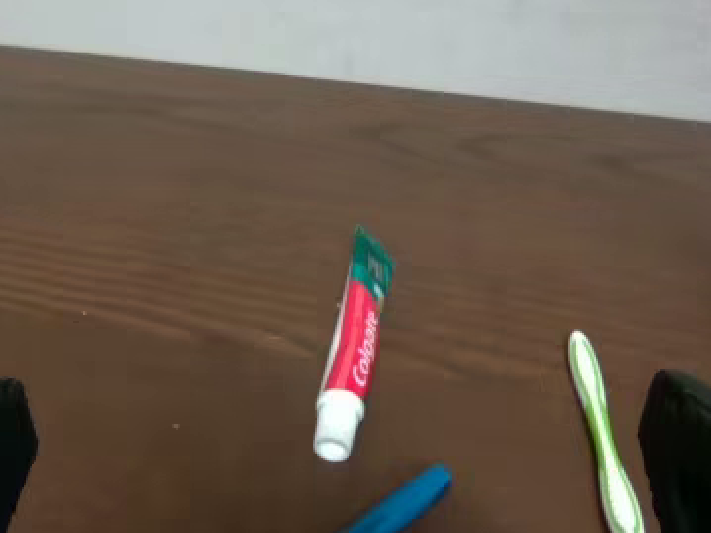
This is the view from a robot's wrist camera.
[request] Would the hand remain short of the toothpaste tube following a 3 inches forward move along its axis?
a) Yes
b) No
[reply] a
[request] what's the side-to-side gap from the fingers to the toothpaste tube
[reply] 0.6 inches to the right
